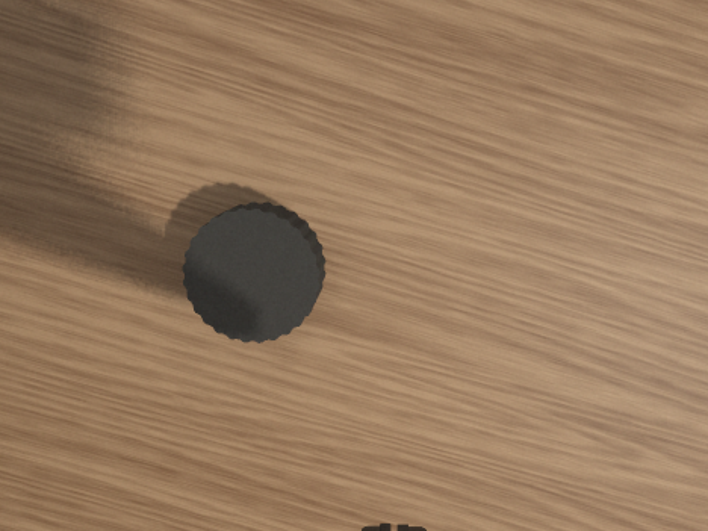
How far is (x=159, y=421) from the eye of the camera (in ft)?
0.66

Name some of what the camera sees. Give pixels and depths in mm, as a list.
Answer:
- cap [254,271]: 177 mm

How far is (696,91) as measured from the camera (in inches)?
6.91

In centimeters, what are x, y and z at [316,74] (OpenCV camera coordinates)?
(-0.9, -4.6, 18.1)

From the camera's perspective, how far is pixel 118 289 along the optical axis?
0.639 ft

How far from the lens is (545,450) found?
196 mm

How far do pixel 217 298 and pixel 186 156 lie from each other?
0.121ft

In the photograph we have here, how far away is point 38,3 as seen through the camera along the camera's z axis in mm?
182

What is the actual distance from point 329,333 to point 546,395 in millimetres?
60

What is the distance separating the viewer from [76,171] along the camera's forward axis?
0.19 metres

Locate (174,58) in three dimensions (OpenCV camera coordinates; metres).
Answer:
(-0.043, -0.050, 0.183)

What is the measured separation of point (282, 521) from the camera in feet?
0.67

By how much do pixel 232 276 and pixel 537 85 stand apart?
0.09 meters

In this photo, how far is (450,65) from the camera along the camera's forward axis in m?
0.18
